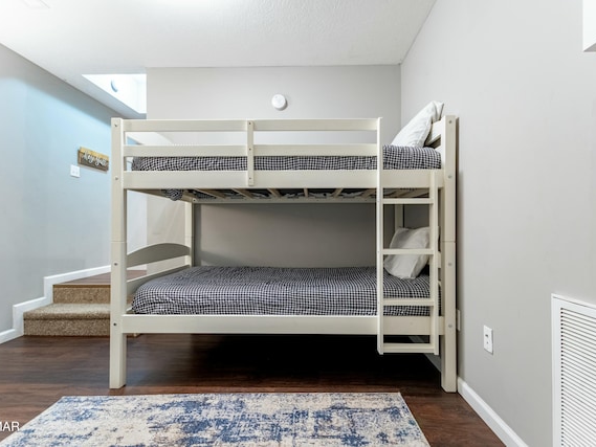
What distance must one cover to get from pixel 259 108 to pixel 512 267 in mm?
2293

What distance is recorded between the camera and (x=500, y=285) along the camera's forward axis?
1353 millimetres

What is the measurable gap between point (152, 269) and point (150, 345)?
76cm

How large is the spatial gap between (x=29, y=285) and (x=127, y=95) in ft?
7.17

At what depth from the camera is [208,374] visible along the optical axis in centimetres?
195

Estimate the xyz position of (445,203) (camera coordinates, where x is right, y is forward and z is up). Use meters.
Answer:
(0.76, 1.70, 0.10)

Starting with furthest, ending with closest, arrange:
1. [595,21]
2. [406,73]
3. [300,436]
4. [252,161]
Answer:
[406,73] > [252,161] > [300,436] > [595,21]

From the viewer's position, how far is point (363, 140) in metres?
2.84

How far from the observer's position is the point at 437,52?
2.01m

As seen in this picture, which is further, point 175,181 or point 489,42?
point 175,181

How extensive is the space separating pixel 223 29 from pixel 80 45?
3.71 feet

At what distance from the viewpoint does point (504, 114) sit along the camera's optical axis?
1318mm

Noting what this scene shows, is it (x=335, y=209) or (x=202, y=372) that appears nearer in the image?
(x=202, y=372)

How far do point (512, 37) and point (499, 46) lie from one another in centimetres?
9

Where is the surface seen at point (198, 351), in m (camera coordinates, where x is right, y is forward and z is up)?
(-0.68, 2.33, -0.88)

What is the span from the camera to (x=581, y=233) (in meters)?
0.94

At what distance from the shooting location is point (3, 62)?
2.57 meters

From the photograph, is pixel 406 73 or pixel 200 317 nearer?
pixel 200 317

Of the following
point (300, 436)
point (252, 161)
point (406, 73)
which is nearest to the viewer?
point (300, 436)

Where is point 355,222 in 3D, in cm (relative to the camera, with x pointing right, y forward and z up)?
(49, 283, 1)

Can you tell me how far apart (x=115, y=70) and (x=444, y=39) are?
8.71ft

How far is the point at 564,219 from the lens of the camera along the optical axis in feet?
3.31

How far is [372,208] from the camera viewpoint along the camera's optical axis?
2810 mm
